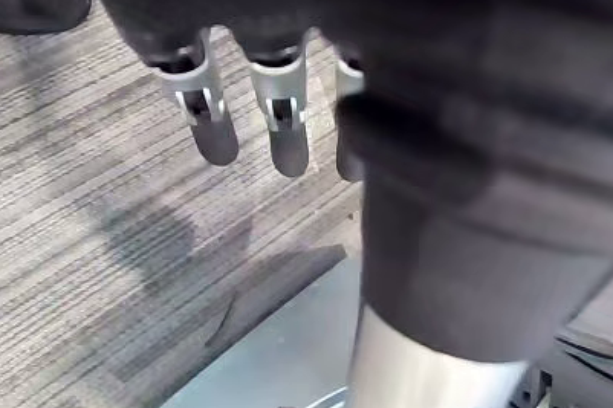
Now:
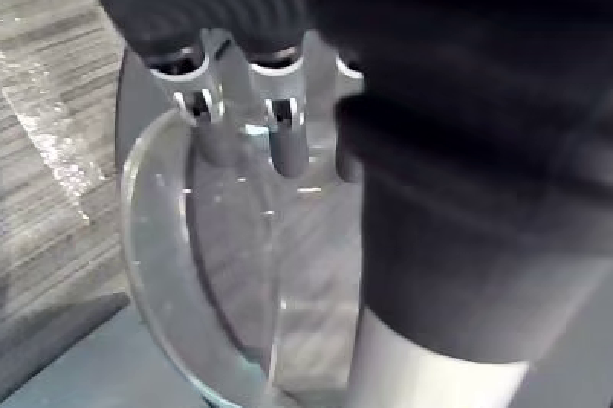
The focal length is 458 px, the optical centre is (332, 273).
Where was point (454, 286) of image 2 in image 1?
on the gripper
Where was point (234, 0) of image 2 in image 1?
on the gripper
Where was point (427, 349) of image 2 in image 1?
on the gripper
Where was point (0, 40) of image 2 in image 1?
out of view
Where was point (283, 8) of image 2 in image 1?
on the gripper
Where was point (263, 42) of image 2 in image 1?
on the gripper
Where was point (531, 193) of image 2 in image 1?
on the gripper
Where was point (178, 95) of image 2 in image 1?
on the gripper
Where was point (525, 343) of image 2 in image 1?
on the gripper
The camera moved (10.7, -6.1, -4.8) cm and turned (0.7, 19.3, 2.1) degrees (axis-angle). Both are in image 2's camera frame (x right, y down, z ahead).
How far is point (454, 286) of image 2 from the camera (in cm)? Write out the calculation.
Match in image 1: it moves with the camera, so can't triangulate
Depth: about 7.0 cm
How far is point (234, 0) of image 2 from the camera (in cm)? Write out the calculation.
Match in image 1: it moves with the camera, so can't triangulate
Depth: about 7.1 cm
